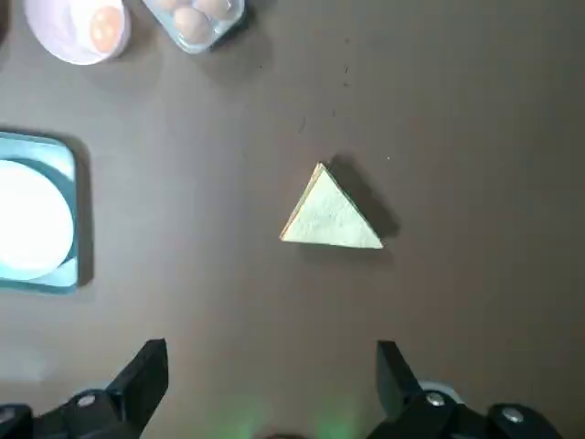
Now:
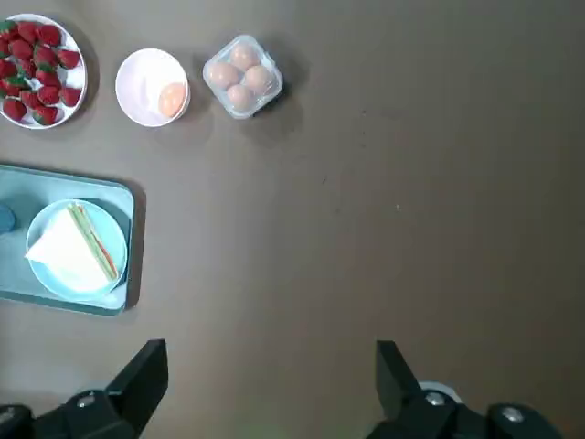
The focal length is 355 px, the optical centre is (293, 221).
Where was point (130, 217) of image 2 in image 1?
[72, 180]
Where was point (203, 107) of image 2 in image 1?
[148, 38]
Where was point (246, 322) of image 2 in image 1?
[218, 295]
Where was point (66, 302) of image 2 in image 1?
[8, 281]
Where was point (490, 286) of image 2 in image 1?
[491, 246]
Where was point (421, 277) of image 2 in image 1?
[415, 238]
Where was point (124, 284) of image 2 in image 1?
[74, 259]
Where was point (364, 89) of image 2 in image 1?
[347, 11]
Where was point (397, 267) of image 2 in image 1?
[387, 228]
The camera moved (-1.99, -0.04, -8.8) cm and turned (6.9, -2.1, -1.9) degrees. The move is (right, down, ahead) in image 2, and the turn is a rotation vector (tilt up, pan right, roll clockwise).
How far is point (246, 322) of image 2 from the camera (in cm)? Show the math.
In image 1: (218, 295)
Lens distortion: small
With the camera's turn undone = (218, 295) rotated by (-6.9, 2.1, 1.9) degrees = (226, 338)
Parallax in x = 226 − 246 = -20 px
Pixels from centre = 226 − 293 = -67 px
Depth = (focal length × move right − pixels from centre × move ahead) ÷ parallax = (355 × (-1.99) − (-67) × (-8.8)) ÷ (-20) = (-706.45 − 589.6) ÷ (-20) = -1296.05 ÷ (-20) = 64.8 cm
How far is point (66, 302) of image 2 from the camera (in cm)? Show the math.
In image 1: (8, 281)
Lens distortion: small
With the camera's turn undone = (8, 281) rotated by (-6.9, 2.1, 1.9) degrees = (19, 314)
Parallax in x = 19 − 66 = -47 px
Pixels from centre = 19 − 293 = -274 px
Depth = (focal length × move right − pixels from centre × move ahead) ÷ parallax = (355 × (-1.99) − (-274) × (-8.8)) ÷ (-47) = (-706.45 − 2411.2) ÷ (-47) = -3117.65 ÷ (-47) = 66.3 cm
